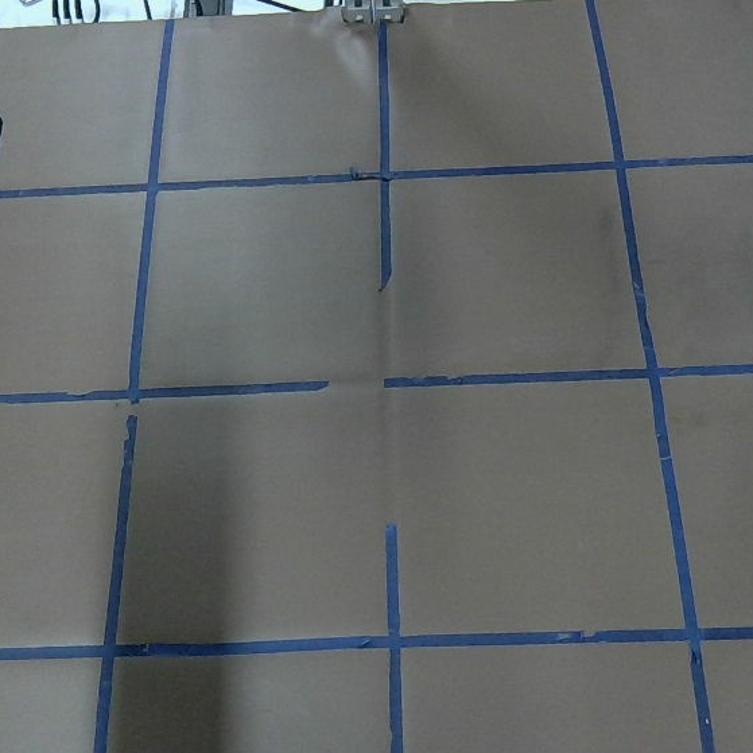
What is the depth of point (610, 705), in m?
0.757
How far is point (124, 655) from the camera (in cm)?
79.5
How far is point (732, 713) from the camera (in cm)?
74.8
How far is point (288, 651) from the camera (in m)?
0.786
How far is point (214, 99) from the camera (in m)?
1.038
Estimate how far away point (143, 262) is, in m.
0.953
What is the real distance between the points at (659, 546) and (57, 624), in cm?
51.9
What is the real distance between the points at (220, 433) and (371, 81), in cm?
43.8
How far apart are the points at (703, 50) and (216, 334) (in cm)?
61.8
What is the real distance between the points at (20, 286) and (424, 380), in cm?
42.1
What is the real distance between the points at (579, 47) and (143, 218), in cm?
51.2
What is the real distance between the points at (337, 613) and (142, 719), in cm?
18.0
